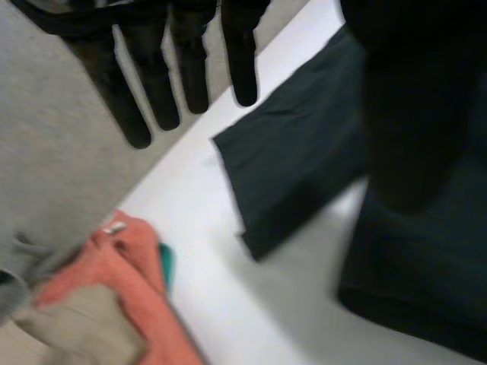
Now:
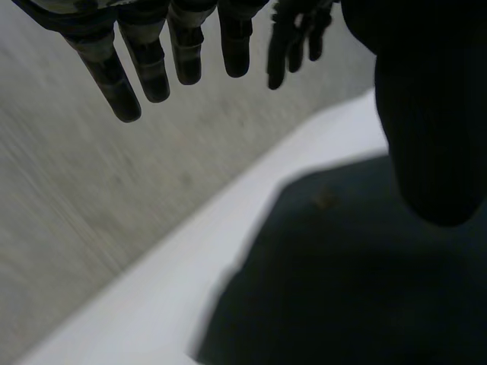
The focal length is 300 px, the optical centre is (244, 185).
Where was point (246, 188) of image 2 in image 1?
[299, 27]
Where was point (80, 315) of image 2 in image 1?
[180, 142]
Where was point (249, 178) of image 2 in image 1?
[300, 19]
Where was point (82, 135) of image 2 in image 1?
out of view
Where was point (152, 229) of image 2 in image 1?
[220, 74]
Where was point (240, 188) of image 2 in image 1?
[293, 29]
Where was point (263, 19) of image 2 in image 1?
out of view
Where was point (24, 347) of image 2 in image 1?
[148, 164]
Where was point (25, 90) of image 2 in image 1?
out of view
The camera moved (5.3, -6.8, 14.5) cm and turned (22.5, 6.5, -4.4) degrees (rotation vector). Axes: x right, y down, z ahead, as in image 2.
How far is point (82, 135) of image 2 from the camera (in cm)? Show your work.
In image 1: out of view, so can't triangulate
Depth by eye ≈ 53.5 cm
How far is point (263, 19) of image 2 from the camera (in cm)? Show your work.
In image 1: out of view, so can't triangulate
Depth by eye ≈ 78.6 cm
